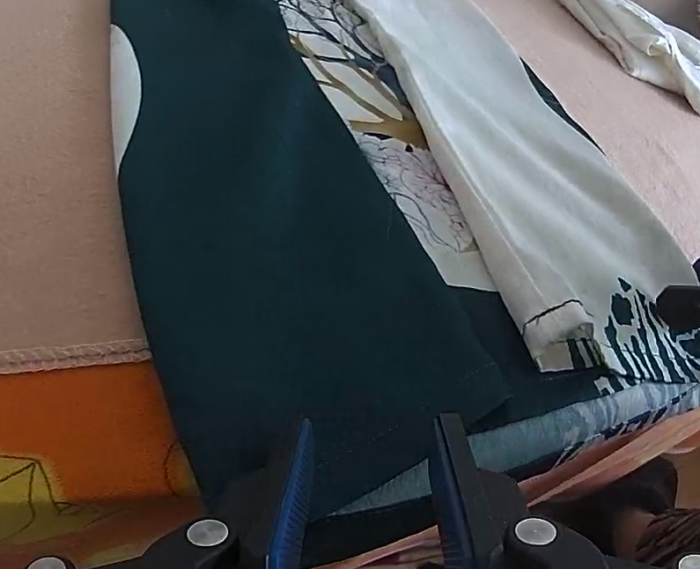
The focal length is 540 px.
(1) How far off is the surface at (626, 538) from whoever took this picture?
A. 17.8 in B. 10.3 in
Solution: A.
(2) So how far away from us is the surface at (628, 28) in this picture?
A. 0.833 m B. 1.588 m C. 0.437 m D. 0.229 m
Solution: C.
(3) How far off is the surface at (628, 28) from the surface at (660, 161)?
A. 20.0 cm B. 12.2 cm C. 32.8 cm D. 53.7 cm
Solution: A.
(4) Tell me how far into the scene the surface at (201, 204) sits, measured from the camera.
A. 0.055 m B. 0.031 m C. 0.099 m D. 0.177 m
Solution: D.
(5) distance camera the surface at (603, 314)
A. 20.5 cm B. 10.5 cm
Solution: A.
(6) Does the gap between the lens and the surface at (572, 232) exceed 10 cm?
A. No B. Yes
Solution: B.
